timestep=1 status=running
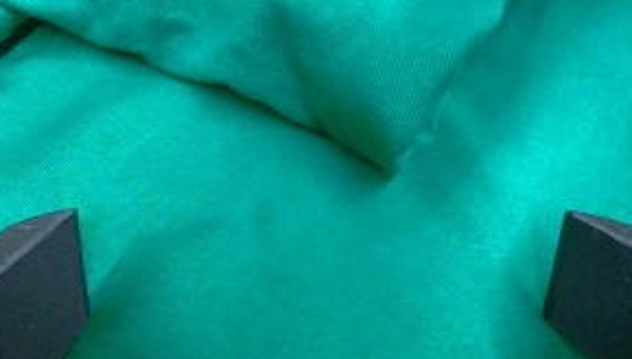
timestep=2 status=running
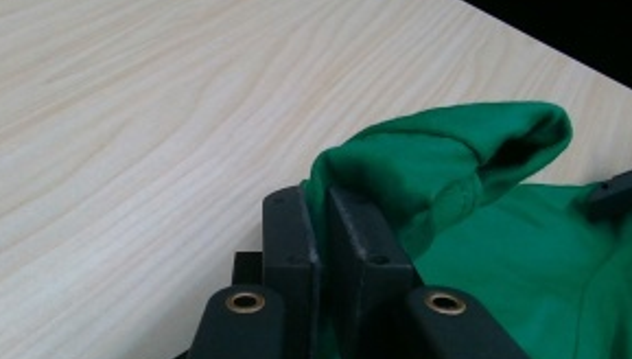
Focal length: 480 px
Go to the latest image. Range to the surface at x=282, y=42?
30.7 cm

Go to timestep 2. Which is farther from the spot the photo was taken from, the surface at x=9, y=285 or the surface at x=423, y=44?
the surface at x=423, y=44

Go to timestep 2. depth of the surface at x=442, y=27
37.5 cm

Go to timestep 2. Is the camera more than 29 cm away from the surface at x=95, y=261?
nope

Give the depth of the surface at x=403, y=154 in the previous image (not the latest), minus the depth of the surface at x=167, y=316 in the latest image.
-6.6 cm

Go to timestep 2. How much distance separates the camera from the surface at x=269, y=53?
29.5 cm

